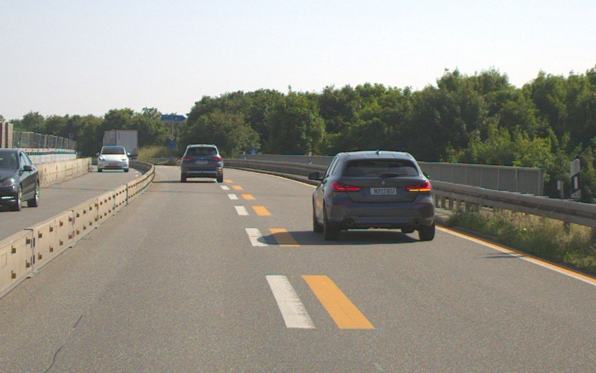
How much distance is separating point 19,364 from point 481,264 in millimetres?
11470

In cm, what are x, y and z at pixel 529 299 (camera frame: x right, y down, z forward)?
(233, 113, 1778)

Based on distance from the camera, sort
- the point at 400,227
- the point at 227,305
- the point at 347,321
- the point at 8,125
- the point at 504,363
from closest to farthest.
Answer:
the point at 504,363 < the point at 347,321 < the point at 227,305 < the point at 400,227 < the point at 8,125

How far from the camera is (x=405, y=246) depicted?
26.7 meters

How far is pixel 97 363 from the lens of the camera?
12456mm

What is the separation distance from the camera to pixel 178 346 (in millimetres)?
13553

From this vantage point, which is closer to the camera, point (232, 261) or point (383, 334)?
point (383, 334)

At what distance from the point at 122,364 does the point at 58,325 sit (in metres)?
2.69

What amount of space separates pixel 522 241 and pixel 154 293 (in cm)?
1070

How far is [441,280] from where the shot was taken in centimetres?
2022

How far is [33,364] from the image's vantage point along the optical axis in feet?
40.5

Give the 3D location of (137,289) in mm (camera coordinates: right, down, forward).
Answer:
(-1712, 1090, 18711)

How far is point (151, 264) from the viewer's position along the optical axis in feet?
73.9

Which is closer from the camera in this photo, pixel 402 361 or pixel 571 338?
pixel 402 361

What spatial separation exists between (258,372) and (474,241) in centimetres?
1655

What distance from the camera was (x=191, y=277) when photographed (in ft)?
66.7

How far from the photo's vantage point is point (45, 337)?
1403 centimetres

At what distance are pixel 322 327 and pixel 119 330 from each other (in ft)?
5.70

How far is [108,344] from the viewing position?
1371 cm

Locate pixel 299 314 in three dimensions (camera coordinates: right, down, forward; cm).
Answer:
(1, 117, 1618)

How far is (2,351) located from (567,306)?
6279 mm

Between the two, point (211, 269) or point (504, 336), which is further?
point (211, 269)

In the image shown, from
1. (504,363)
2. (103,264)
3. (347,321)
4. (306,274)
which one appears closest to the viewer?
(504,363)
